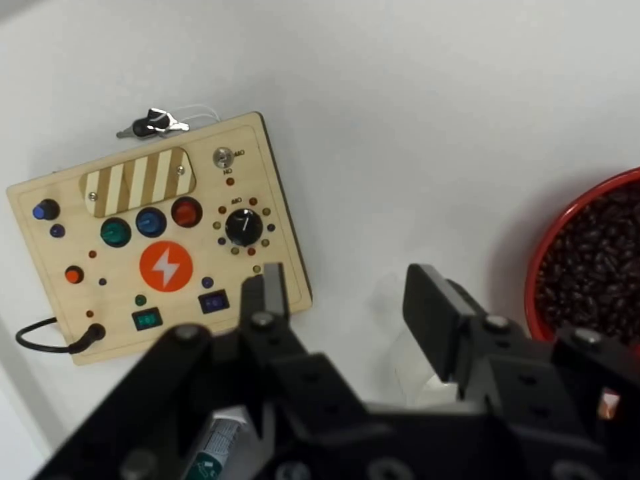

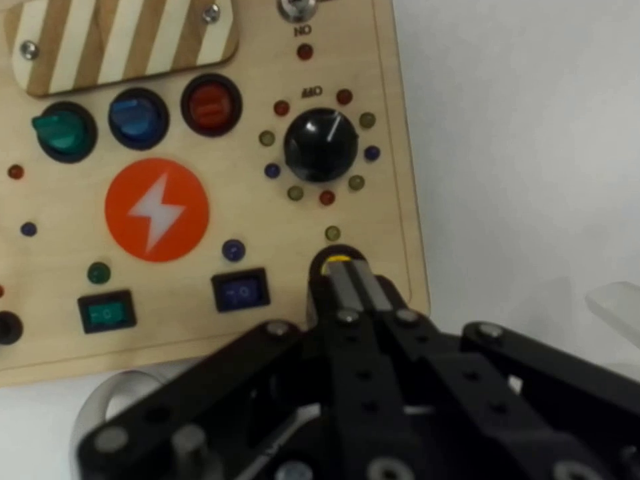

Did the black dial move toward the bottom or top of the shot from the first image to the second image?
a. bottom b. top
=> b
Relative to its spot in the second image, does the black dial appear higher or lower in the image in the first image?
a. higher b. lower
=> b
